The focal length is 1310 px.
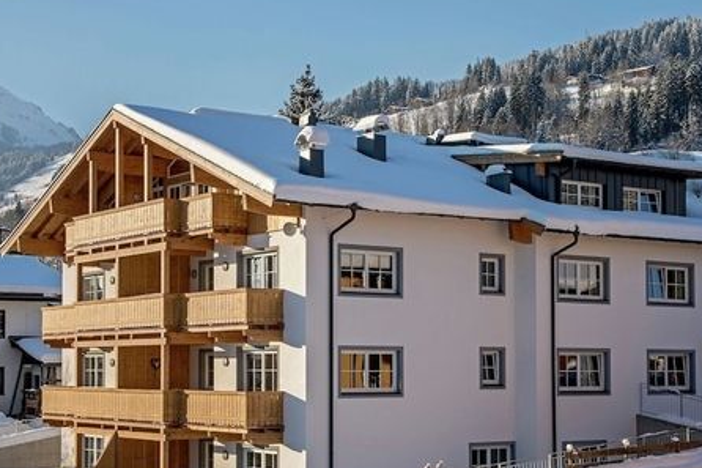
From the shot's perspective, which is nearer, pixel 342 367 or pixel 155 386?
pixel 342 367

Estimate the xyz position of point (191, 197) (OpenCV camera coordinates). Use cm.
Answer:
(-405, -92, 3314)

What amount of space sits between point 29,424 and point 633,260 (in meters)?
24.2

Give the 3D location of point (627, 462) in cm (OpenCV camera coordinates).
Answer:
(611, 505, 2908)

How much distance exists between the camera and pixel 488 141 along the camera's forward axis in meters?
41.1

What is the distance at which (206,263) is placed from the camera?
114ft

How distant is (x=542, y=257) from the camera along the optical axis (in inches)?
1363

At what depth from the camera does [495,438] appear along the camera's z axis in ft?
111

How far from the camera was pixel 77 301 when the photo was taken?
3978 cm

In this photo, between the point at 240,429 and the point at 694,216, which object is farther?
the point at 694,216

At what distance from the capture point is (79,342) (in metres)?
37.6

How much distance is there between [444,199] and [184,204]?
6.62 metres

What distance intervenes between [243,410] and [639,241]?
43.2ft

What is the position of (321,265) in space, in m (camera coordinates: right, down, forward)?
(-0.69, 0.74, 30.83)

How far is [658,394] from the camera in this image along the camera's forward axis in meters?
37.1

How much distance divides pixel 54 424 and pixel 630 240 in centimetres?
1752

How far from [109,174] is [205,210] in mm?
7812

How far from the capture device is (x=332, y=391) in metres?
30.6

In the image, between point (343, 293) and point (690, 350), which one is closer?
point (343, 293)

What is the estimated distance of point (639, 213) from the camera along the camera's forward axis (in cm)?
3780

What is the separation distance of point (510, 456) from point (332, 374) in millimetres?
6331
